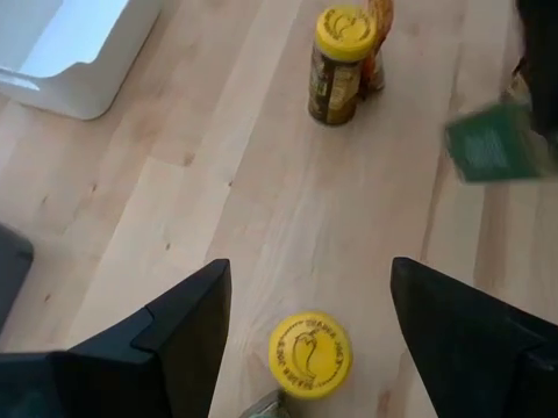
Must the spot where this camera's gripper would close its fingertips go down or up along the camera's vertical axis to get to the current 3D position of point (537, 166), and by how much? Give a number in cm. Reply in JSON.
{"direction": "up", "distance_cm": 3.8}

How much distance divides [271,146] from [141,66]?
0.599ft

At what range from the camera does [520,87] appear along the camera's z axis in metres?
0.362

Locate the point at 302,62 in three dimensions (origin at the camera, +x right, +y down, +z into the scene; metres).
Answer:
(0.026, -0.163, 0.419)

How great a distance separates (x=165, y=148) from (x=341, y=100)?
0.598 ft

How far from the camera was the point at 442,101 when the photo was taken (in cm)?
39.7

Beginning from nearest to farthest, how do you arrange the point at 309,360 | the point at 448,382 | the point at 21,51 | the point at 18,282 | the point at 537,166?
the point at 448,382 < the point at 537,166 < the point at 309,360 < the point at 18,282 < the point at 21,51

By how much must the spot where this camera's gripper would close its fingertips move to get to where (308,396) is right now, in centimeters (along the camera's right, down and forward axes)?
(0.8, 8.4, 9.8)

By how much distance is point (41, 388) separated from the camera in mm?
35

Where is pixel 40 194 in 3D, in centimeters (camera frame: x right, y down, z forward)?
(-24.1, -1.5, 37.2)

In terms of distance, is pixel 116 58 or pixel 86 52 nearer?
pixel 116 58

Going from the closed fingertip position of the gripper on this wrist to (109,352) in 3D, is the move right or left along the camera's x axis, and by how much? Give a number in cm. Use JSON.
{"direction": "left", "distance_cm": 3.3}

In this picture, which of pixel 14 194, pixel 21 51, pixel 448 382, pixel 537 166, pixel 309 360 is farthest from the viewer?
pixel 21 51

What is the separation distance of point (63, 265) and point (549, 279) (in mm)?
440

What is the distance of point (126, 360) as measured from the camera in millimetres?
50

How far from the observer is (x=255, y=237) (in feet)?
1.154

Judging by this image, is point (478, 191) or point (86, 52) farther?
point (86, 52)

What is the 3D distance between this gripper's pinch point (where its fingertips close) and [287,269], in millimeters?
234

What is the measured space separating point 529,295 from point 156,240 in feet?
1.106

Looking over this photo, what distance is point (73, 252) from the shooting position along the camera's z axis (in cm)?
35.1

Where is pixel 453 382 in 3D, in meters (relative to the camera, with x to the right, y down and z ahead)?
(0.035, 0.035, 0.075)

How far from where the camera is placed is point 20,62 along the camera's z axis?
0.421m

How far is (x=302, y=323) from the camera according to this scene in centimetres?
22.1

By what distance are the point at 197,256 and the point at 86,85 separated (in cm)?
19.7

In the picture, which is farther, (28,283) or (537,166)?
(28,283)

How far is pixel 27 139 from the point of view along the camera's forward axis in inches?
15.54

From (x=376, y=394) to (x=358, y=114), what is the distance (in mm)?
265
